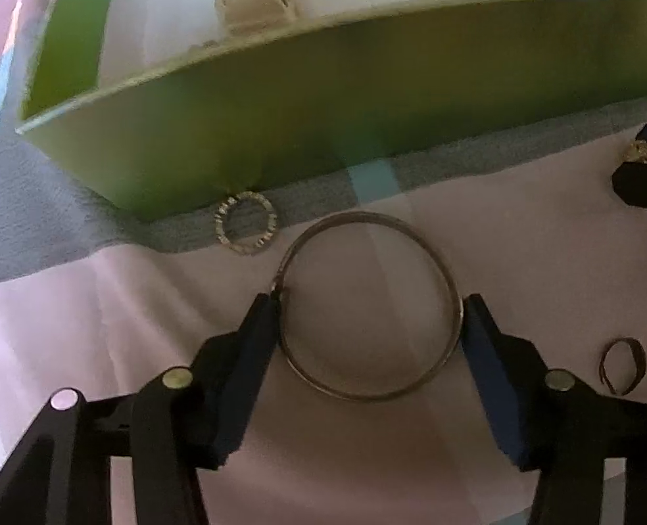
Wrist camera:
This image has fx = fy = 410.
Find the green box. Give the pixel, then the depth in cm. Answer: x=367, y=96, 9.9 centimetres
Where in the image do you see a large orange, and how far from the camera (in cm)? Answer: The camera can't see the large orange from here.
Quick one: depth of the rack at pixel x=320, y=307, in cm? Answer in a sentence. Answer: There isn't a rack in this view.
